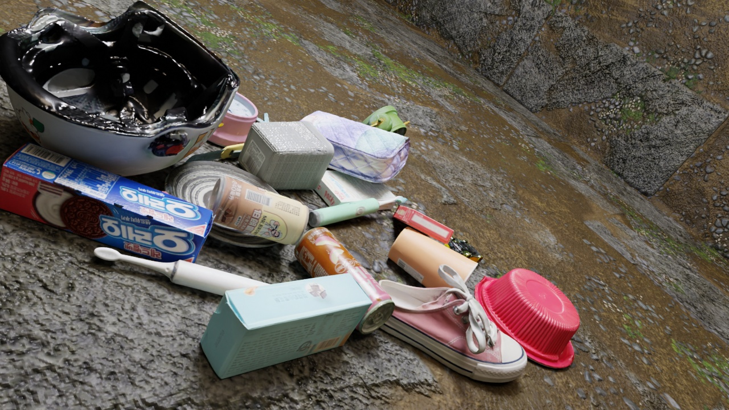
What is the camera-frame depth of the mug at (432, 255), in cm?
80.5
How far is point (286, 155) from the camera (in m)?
0.787
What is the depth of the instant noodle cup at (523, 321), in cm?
85.8
